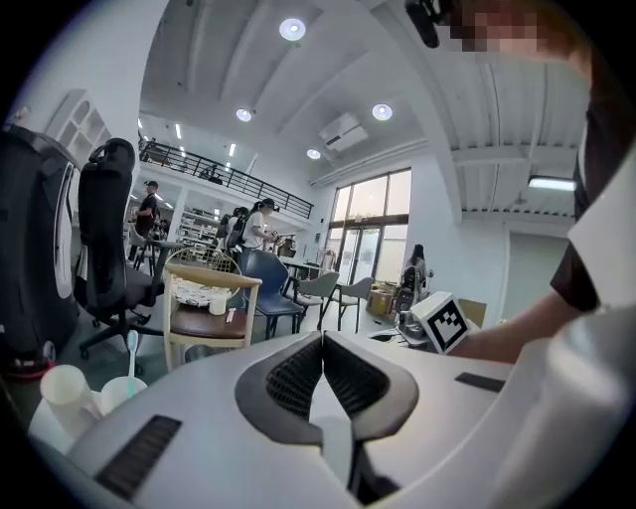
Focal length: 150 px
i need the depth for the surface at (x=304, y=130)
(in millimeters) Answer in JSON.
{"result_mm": 4581}
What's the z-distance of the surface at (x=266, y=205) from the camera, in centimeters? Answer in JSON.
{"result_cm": 193.9}
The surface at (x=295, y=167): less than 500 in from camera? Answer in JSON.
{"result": true}
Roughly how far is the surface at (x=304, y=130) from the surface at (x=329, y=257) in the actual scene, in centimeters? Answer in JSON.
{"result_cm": 483.9}
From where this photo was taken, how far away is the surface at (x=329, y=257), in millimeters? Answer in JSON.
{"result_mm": 5244}
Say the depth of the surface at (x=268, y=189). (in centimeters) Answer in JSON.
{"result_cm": 553.1}
